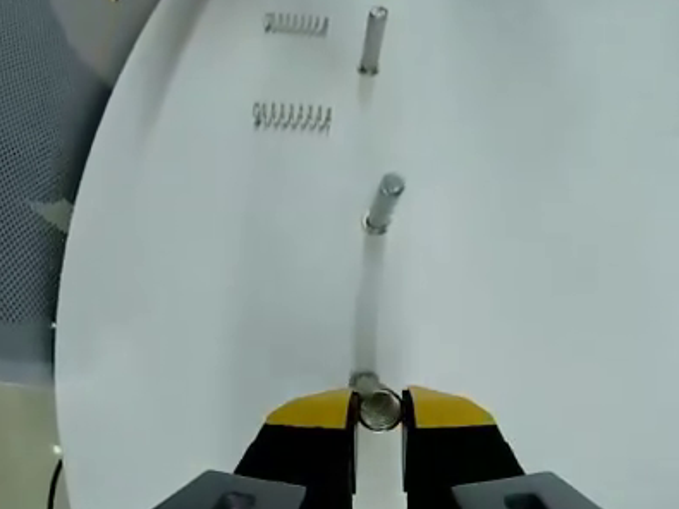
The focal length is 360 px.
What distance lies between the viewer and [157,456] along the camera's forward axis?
0.18 m

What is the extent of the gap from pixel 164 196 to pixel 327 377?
0.489ft

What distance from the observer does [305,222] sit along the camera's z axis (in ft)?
0.70

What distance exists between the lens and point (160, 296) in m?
0.20

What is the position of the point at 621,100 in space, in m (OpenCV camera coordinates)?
(0.279, -0.151, 0.258)

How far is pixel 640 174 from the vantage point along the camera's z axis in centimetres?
23.8

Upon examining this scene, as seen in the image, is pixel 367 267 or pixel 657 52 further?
pixel 657 52

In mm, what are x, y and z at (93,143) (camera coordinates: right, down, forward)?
(-188, -79, 220)

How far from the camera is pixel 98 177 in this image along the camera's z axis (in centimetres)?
21.4

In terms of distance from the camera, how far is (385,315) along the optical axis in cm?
20.3

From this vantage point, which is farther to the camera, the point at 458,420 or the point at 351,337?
the point at 351,337

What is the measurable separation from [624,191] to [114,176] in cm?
39.5

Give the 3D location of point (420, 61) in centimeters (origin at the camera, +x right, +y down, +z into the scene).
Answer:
(6.1, -14.9, 24.8)

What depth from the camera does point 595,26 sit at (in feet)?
0.94

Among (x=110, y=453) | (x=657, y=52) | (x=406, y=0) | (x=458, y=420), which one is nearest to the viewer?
(x=458, y=420)

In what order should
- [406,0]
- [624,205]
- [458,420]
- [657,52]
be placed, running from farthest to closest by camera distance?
[657,52] > [406,0] > [624,205] > [458,420]

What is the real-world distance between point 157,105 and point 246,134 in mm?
80

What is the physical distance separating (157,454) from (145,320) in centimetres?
8.3

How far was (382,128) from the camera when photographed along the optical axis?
0.23 m

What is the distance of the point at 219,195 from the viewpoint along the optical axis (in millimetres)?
215

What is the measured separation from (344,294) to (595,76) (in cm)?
32.2

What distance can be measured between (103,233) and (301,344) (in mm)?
149

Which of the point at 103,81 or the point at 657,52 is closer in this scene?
the point at 103,81
